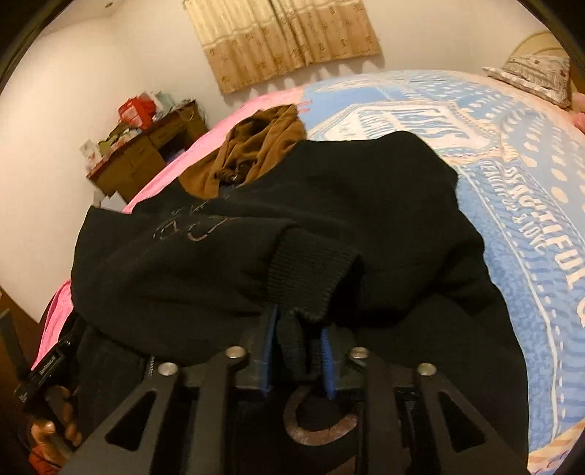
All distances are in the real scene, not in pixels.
What's the as-the-crow-flies distance from the spot at pixel (127, 105) to the spot at pixel (180, 306)?
227.1 centimeters
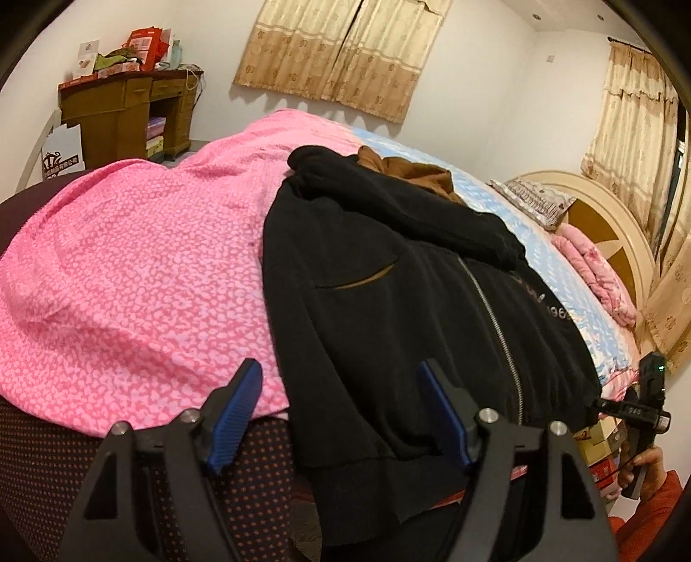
What's the as-the-crow-flies distance from the spot at pixel (210, 165) to the spot at pixel (422, 452)?
36.0 centimeters
